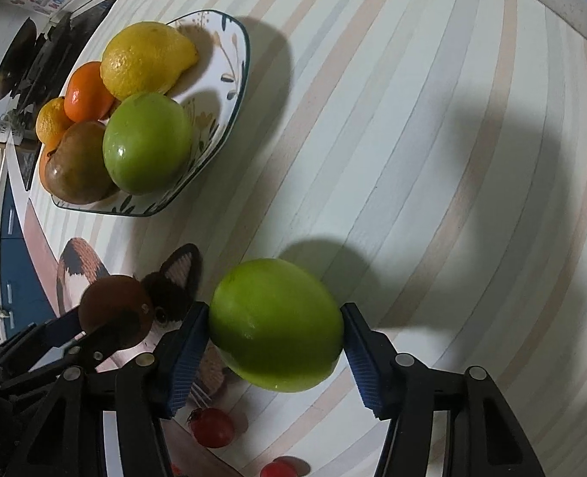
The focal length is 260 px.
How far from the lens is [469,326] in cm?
11.0

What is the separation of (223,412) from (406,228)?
164 mm

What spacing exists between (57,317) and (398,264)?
0.408m

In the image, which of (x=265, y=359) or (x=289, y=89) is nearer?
(x=265, y=359)

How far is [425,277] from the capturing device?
0.119 metres

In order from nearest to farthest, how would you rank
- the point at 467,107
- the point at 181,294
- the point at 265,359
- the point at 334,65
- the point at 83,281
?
the point at 265,359
the point at 467,107
the point at 334,65
the point at 181,294
the point at 83,281

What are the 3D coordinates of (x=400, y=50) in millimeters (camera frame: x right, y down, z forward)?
(66, -111, 118)

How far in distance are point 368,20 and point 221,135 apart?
0.124 meters

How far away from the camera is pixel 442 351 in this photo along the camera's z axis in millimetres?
114

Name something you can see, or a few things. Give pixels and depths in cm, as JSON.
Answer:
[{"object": "green apple", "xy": [275, 326], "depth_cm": 8.7}]

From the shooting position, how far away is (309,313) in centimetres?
9.0

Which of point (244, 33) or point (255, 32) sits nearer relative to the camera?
point (244, 33)

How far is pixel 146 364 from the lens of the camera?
0.215 feet

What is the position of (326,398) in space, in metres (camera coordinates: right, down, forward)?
(0.021, 0.093, 0.134)

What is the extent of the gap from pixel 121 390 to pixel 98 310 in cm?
11.0

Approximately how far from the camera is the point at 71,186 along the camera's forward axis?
0.433 feet

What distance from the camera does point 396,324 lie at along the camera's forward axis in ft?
0.404

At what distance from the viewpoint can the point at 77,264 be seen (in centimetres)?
21.8
